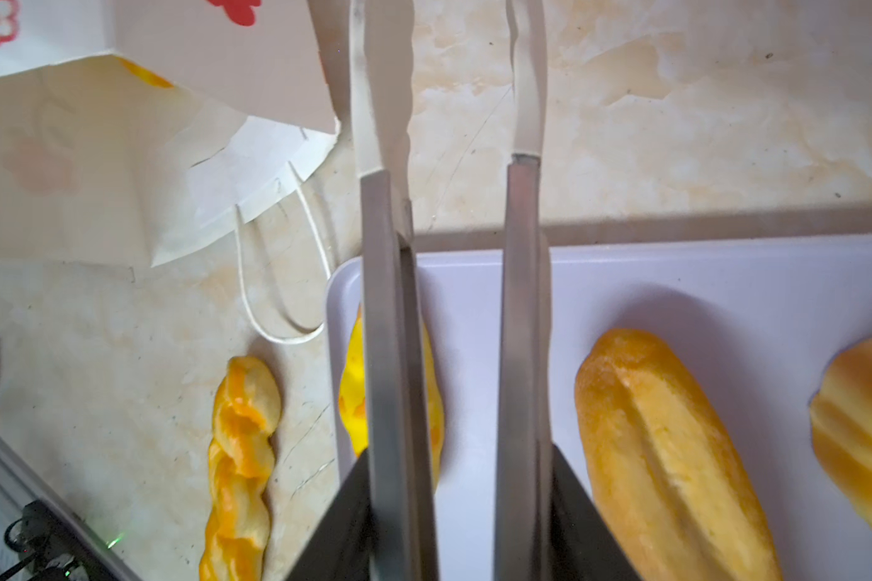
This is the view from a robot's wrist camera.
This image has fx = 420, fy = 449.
left or right for the glossy yellow bread near (246, 411)
left
Suppose you drive the end effector forward by 20 cm. Would you still come up short of the glossy yellow bread near (246, 411)? (yes/no)
No.
